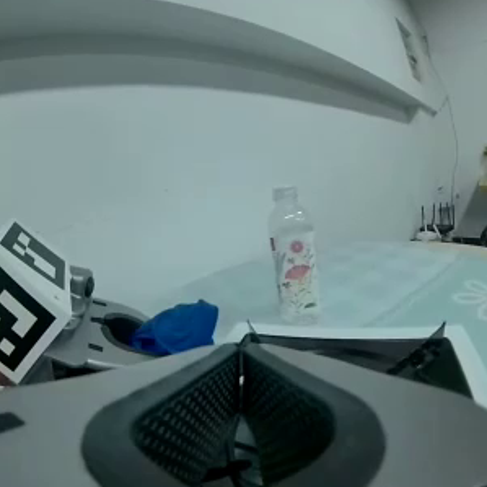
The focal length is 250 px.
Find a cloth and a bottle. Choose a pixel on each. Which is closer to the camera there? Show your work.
Cloth: at (178, 329), depth ~ 18.9 cm
Bottle: at (290, 230), depth ~ 37.4 cm
Comparison: 18.9 < 37.4
Closer to the camera: cloth
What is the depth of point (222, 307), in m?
0.515
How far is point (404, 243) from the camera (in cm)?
66.9
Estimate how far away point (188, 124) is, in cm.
67.5
